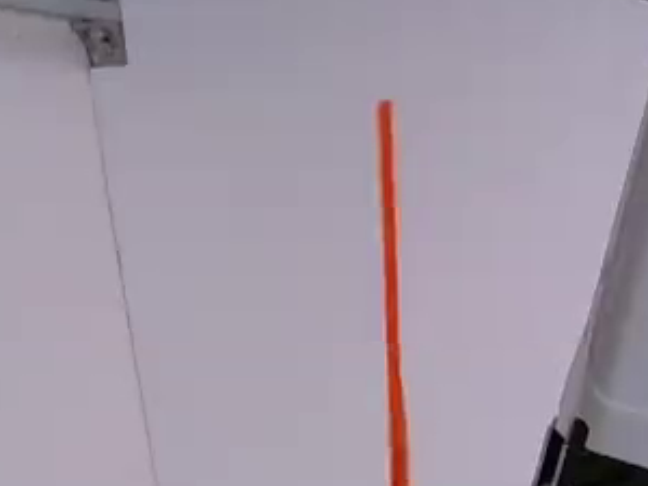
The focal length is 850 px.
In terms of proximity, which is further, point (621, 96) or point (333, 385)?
point (333, 385)

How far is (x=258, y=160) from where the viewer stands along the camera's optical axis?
0.83 m

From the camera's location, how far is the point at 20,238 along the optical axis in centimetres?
68.0

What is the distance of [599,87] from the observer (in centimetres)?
78.1

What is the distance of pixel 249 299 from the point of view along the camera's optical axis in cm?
86.1

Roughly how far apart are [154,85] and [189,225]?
13.8 cm

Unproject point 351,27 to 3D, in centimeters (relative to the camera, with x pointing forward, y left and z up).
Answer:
(80.1, -2.7, 20.1)

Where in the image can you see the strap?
(392,316)

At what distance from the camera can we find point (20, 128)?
2.280 ft

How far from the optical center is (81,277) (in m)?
0.78

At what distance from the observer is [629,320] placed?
0.844ft

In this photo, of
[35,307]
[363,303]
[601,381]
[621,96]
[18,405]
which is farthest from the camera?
[363,303]

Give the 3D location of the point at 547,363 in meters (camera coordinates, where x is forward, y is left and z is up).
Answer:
(0.837, -0.226, -0.122)

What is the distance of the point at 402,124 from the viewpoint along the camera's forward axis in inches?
31.91

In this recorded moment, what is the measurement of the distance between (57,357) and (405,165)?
35.7 cm

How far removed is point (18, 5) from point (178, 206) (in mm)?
249

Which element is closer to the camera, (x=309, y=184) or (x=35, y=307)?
(x=35, y=307)

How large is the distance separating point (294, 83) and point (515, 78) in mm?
208
